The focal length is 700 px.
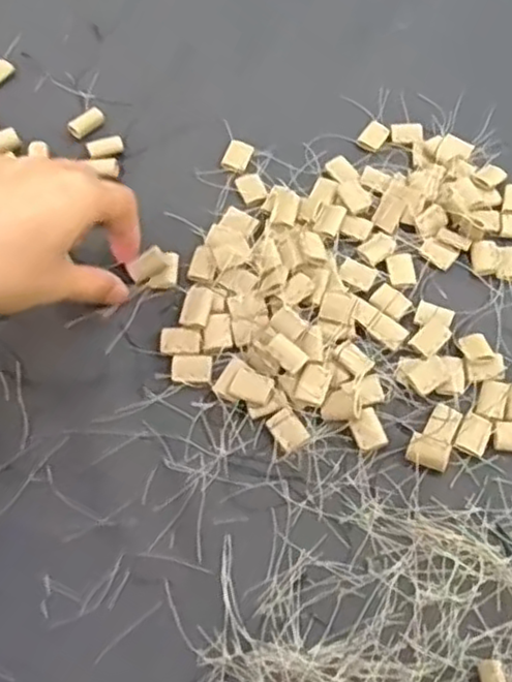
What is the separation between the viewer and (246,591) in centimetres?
31.5

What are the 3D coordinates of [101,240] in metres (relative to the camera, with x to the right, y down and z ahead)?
(-0.080, -0.055, 0.393)

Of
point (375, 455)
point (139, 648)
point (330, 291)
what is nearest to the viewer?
point (139, 648)

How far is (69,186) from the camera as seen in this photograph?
311 millimetres

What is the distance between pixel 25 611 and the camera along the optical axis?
31.9cm

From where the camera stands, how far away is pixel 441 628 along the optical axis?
0.302 m

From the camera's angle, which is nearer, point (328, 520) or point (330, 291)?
point (328, 520)

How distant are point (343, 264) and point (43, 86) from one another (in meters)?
0.234

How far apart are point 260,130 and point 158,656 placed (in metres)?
0.294

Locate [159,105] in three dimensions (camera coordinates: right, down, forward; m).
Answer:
(-0.059, -0.149, 0.452)

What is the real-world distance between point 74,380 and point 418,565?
0.612ft

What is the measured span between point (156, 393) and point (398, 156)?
205 mm

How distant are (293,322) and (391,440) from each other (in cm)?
7.7

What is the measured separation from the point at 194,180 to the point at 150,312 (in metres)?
0.086

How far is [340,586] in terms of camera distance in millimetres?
314

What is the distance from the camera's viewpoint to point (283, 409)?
1.147ft

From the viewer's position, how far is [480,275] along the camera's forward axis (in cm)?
38.1

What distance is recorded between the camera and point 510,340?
36.4cm

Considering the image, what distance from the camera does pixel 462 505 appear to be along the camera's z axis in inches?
12.84

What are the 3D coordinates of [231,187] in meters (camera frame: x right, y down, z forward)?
(-0.013, -0.091, 0.416)

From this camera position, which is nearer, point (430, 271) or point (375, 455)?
point (375, 455)

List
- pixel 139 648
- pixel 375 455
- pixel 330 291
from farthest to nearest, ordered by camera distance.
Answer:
pixel 330 291 > pixel 375 455 > pixel 139 648
